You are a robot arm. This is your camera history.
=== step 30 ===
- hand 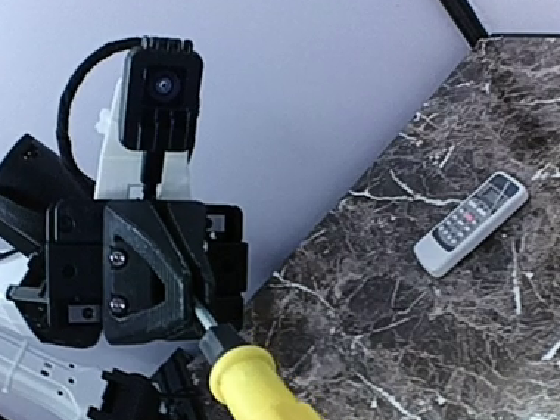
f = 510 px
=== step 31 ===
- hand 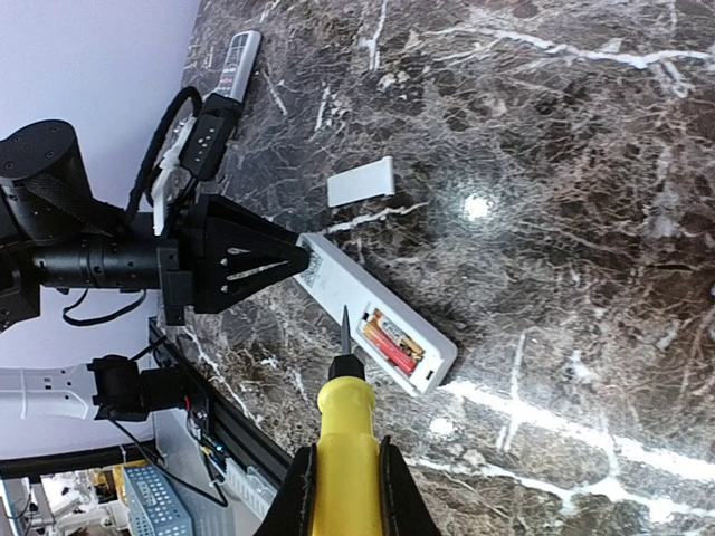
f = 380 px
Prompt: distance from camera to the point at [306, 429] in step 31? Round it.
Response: 32 centimeters

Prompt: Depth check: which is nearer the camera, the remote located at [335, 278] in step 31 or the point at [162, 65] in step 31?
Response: The remote located at [335, 278] in step 31

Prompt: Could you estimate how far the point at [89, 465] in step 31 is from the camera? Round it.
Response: 58 centimeters

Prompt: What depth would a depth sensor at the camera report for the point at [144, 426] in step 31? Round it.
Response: 69 centimeters

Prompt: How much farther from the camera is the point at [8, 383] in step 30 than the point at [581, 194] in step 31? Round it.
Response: 28 centimeters

